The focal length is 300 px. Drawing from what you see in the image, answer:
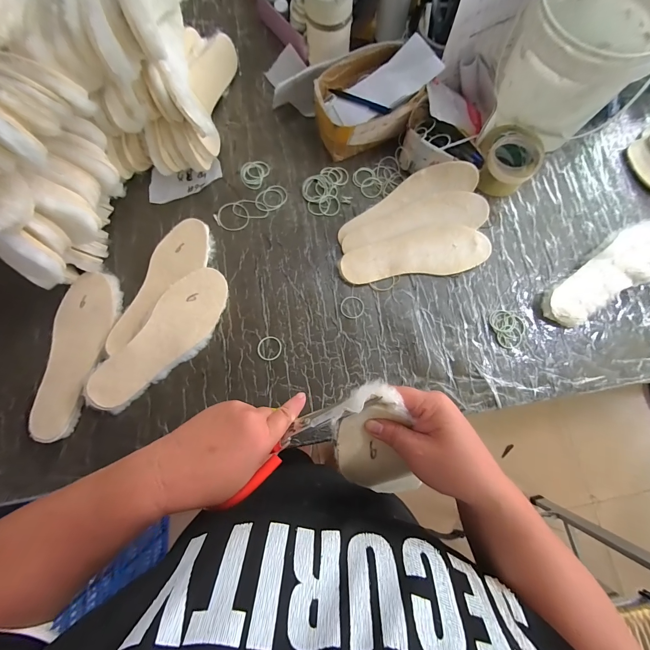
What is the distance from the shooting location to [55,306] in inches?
20.69

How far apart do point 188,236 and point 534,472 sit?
5.068 ft

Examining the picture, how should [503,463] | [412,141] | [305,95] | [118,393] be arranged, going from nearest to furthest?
[118,393] → [412,141] → [305,95] → [503,463]

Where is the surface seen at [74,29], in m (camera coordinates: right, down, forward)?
(-0.295, -0.348, 0.358)

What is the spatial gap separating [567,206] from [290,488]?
697 mm

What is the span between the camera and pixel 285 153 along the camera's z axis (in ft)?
2.017

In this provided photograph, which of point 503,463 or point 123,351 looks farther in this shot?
point 503,463

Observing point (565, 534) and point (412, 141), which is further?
point (565, 534)

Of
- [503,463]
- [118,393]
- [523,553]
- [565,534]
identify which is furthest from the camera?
[503,463]

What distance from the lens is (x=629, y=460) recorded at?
3.997 ft

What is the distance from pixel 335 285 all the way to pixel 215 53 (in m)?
0.500

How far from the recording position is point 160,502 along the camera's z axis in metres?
0.229

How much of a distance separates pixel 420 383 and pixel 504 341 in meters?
0.166

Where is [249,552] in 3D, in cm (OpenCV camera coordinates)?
(-5.2, 15.8, 21.2)

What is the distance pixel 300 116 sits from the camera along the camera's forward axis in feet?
2.063

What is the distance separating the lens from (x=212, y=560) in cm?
20.6

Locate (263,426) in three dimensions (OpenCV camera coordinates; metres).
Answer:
(-0.053, 0.088, 0.264)

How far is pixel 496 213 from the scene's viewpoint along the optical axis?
1.916ft

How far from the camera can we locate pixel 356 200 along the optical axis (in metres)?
0.594

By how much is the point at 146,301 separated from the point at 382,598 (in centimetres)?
52.0

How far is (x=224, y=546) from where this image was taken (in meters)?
0.215

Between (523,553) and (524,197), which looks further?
(524,197)

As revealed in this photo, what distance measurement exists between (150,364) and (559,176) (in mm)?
834
